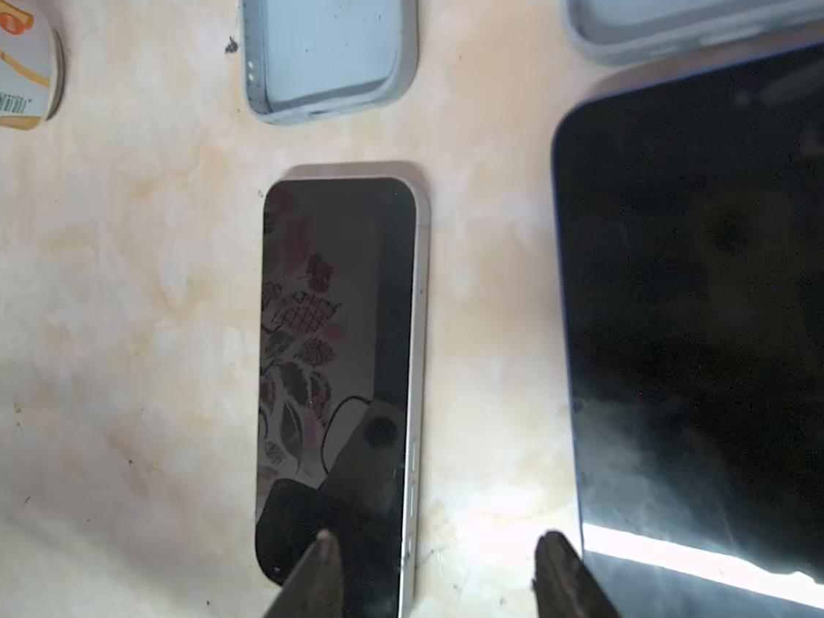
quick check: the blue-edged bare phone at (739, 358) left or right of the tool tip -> right
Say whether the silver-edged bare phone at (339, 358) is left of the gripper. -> Yes
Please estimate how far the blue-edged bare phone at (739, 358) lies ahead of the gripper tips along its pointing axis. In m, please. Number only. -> 0.028
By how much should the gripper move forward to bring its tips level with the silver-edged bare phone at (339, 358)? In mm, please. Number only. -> 80
